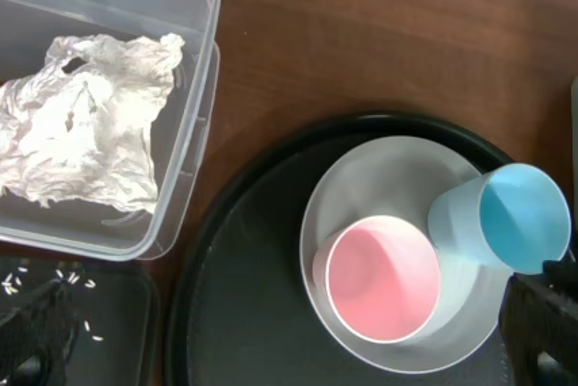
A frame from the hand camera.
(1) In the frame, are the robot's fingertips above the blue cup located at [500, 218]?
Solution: no
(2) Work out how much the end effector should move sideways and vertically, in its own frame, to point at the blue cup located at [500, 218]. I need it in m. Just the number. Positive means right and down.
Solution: (0.171, 0.139)
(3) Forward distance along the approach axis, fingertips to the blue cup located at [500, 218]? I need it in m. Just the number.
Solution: 0.227
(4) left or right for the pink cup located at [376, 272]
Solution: right
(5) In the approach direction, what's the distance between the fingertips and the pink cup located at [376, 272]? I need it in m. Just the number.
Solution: 0.153
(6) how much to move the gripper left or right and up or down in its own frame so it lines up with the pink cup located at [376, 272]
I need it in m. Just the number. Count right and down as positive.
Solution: (0.056, 0.130)
